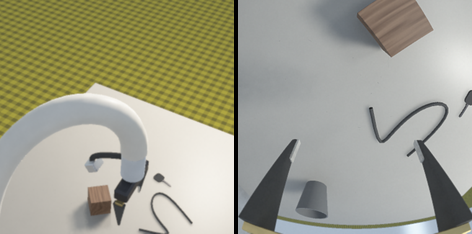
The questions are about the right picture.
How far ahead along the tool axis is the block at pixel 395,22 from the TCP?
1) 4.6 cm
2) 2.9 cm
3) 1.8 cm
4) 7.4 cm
1
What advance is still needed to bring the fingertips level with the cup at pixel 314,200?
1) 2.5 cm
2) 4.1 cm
2
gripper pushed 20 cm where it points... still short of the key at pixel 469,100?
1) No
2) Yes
1
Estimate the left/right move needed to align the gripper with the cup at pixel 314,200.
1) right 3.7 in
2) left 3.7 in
2
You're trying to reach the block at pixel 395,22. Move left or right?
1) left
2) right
2
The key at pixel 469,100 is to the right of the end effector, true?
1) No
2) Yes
2
